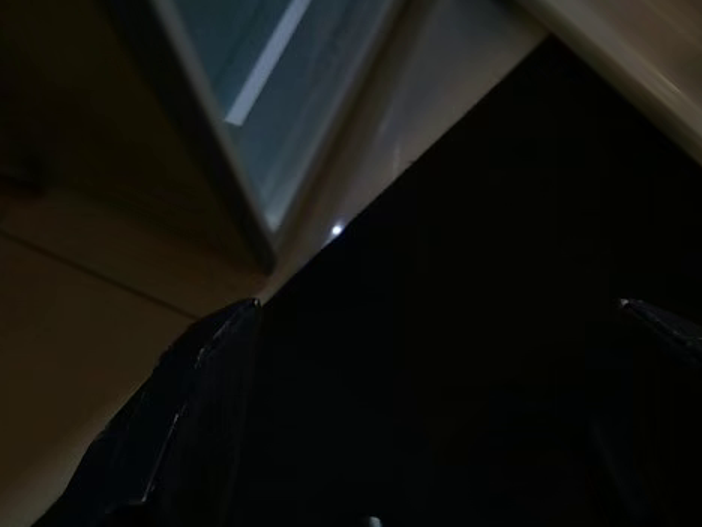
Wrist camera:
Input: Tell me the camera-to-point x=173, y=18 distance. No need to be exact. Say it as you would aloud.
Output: ten inches
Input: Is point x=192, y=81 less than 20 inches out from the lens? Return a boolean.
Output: true
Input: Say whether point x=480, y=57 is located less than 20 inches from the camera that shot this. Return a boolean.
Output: false
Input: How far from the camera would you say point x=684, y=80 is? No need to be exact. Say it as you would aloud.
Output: twenty-five inches
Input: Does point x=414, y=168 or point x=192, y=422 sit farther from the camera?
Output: point x=414, y=168
